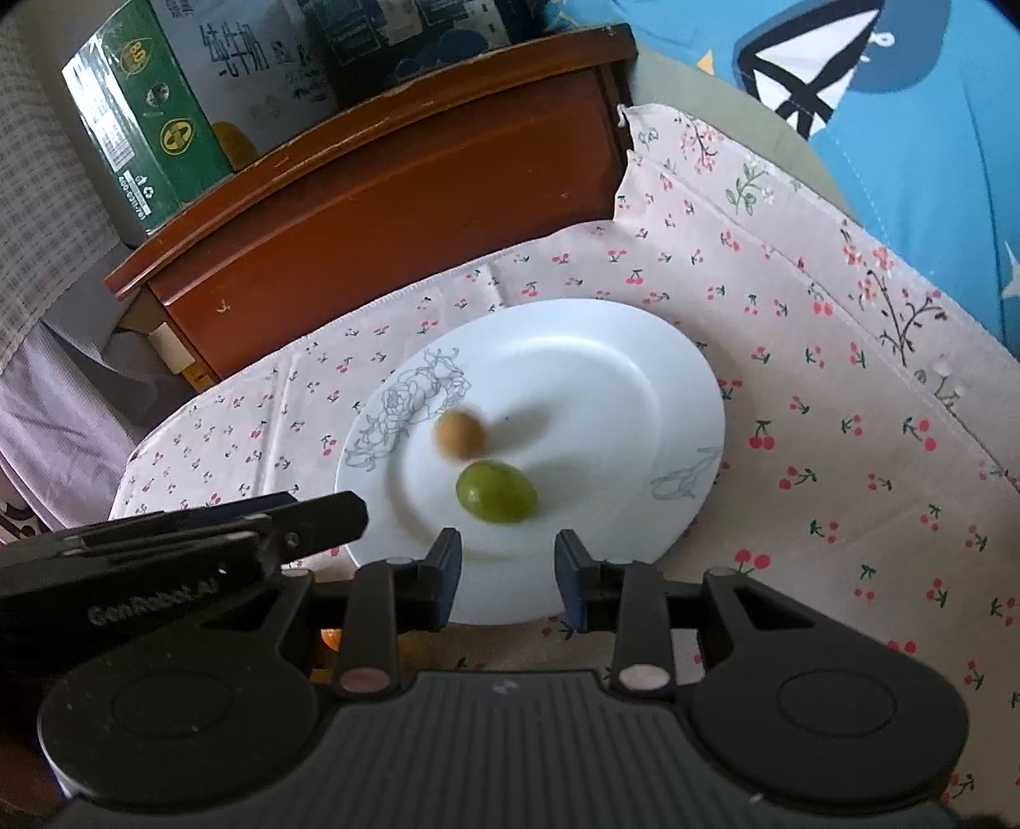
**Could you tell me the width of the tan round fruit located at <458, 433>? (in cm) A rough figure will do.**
3 cm

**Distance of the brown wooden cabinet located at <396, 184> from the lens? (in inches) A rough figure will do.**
13 in

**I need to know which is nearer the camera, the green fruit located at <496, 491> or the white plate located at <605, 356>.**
The green fruit

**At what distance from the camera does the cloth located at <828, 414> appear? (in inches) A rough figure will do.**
8 in

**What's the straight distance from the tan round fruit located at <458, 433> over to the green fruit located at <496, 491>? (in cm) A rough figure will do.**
5 cm

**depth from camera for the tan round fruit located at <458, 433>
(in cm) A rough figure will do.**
24 cm

